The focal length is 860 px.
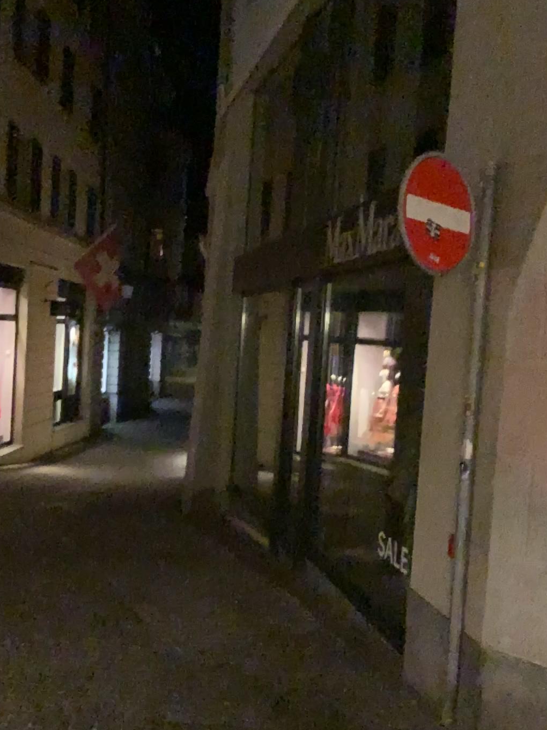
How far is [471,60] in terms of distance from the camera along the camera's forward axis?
446cm

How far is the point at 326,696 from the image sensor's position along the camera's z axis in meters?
4.35

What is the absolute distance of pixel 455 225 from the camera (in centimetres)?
392

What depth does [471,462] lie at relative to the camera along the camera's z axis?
4.16 m

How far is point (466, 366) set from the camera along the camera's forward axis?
4293 mm

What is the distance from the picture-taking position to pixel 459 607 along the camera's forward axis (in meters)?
4.21

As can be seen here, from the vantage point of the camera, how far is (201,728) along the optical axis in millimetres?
3813

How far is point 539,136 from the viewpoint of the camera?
376 centimetres

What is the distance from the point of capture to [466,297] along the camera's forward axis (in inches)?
173
